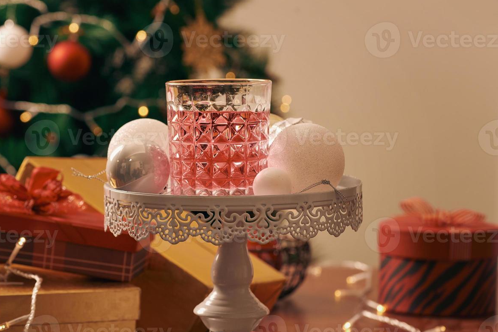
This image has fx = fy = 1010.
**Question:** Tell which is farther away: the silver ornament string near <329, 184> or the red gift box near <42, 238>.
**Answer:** red gift box

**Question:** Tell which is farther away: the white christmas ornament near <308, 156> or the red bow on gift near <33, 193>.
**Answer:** red bow on gift

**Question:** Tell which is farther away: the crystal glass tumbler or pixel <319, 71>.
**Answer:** pixel <319, 71>

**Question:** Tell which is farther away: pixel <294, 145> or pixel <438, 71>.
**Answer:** pixel <438, 71>

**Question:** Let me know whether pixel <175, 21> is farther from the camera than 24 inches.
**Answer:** Yes.

